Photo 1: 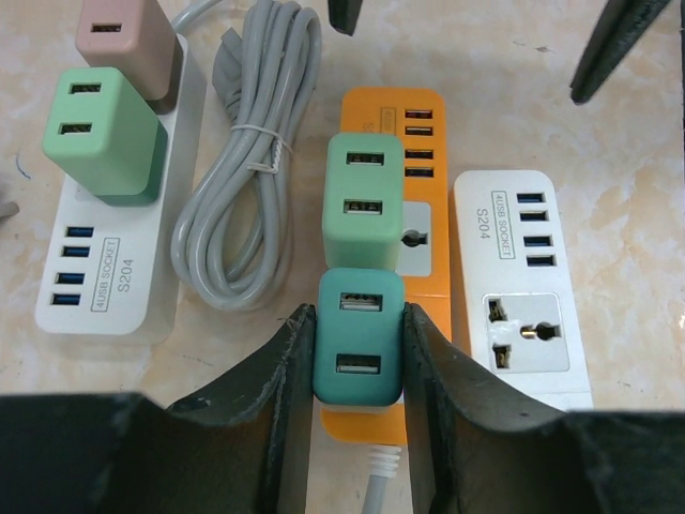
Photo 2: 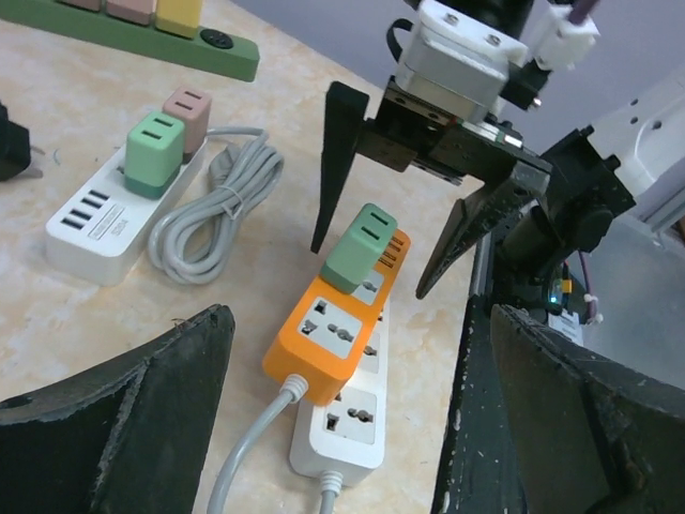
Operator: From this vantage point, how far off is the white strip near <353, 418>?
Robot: ~0.284 metres.
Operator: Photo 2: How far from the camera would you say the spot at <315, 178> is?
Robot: ~0.477 metres.
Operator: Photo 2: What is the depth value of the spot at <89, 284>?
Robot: ~0.307 metres.
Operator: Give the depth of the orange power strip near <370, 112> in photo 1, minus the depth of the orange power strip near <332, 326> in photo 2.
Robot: -0.073 metres.
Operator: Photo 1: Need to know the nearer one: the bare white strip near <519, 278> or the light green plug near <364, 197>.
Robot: The light green plug.
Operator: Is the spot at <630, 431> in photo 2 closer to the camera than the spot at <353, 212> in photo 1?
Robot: Yep.
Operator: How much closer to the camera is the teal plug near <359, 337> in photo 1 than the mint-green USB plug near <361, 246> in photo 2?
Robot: 0.146 metres.
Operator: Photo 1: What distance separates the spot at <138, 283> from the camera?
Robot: ~0.204 metres.
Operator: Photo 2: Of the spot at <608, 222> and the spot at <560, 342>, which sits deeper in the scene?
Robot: The spot at <608, 222>.
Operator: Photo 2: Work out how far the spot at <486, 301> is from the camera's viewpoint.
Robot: ~0.450 metres.
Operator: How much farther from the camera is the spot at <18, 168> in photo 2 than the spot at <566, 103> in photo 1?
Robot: 0.059 metres.
